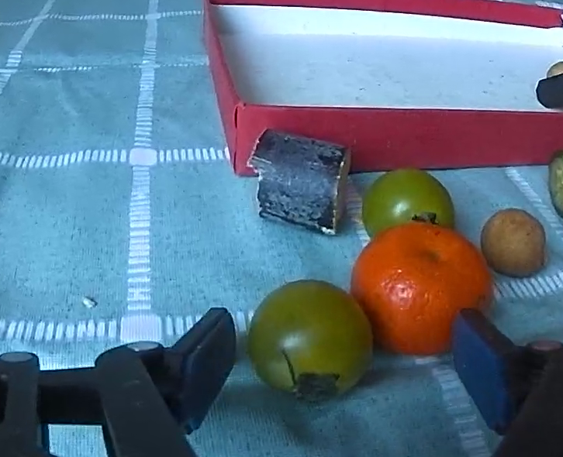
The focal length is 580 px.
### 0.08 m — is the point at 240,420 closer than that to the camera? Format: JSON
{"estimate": false}

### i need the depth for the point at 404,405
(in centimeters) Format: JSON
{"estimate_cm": 16.0}

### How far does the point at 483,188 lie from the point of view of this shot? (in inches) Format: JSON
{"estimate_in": 10.3}

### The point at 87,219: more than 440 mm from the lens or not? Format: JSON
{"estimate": false}

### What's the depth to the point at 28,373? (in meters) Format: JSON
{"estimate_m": 0.090}

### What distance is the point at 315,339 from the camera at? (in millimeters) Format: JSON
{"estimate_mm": 146}

